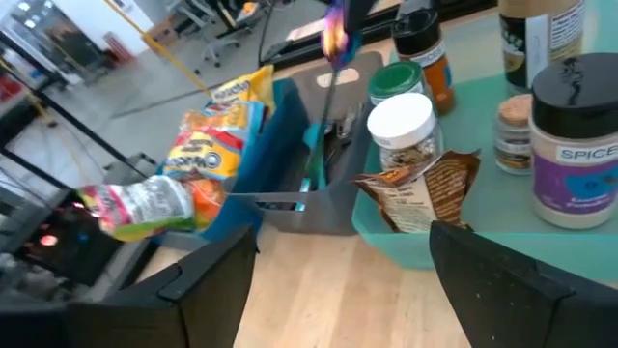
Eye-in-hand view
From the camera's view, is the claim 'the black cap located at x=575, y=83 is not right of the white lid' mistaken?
yes
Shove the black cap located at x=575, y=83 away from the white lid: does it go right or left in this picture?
right
